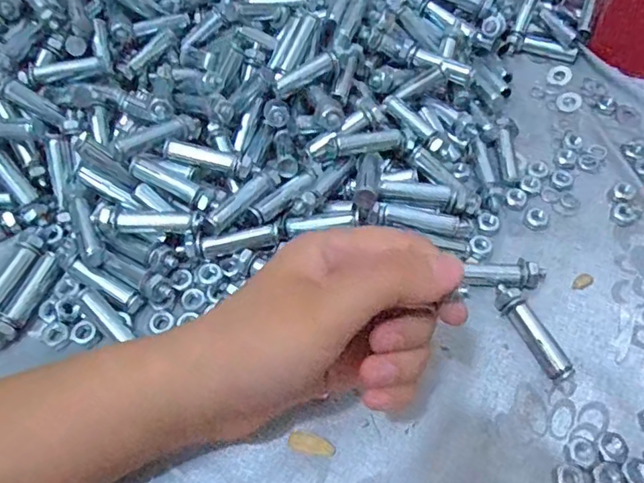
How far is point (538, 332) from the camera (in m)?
0.27
